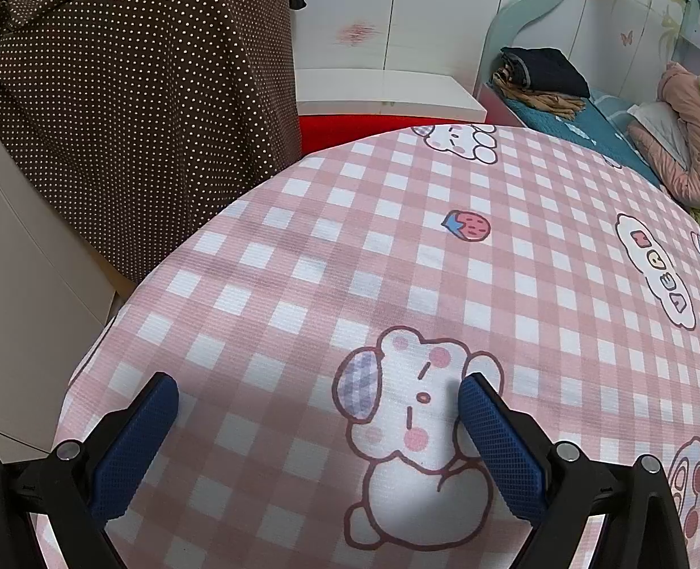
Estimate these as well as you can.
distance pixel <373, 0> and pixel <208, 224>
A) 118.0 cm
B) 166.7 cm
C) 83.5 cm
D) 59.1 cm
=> A)
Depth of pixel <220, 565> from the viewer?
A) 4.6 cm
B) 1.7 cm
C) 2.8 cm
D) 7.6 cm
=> D)
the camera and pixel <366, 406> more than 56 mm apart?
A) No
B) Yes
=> B)
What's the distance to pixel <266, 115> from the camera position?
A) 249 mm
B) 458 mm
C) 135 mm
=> B)
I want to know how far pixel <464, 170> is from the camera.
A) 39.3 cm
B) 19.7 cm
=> B)
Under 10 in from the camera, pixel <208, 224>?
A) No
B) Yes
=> B)
